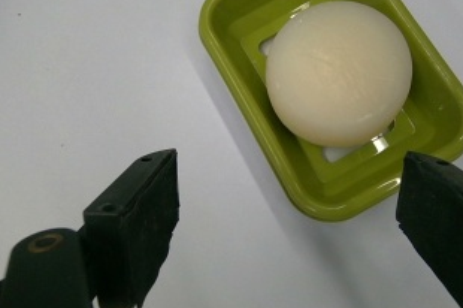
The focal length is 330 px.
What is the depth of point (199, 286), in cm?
17.4
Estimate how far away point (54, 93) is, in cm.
20.2
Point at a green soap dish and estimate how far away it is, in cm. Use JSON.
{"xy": [335, 186], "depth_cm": 16.4}
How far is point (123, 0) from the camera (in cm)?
20.8
